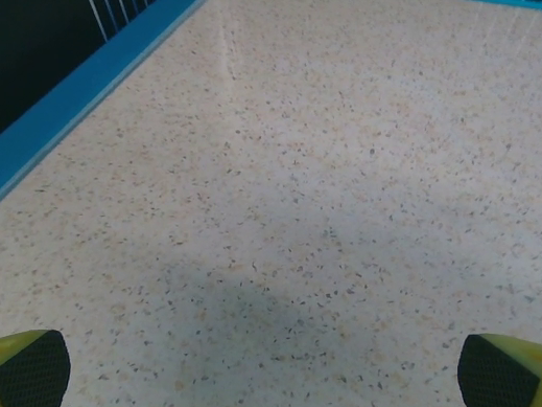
depth from camera for point (510, 154)
(Unit: centimeters) 29 centimetres
Which is nearest the camera out of point (77, 244) and point (63, 374)? Point (63, 374)
So how far away from us is point (214, 229) in this picture, in centimeters? 25 centimetres
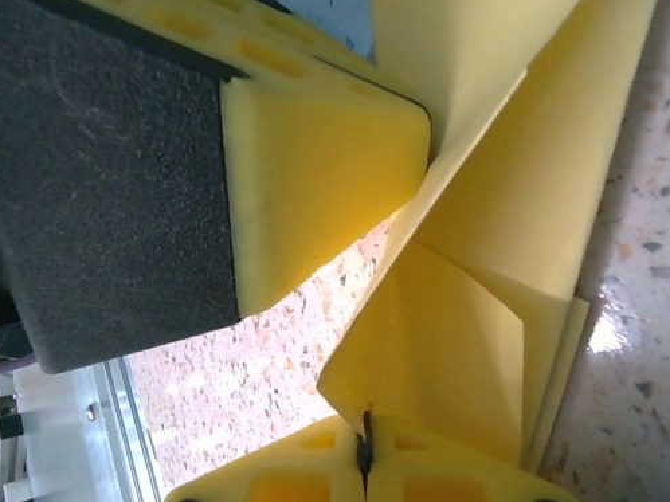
depth from camera for point (579, 470)
(Unit: centimeters) 7 centimetres
Which is nearest the camera out of point (236, 134) and point (435, 408)? Point (236, 134)
So how far away from us is point (582, 63) in this picture, in centimeters? 7 centimetres
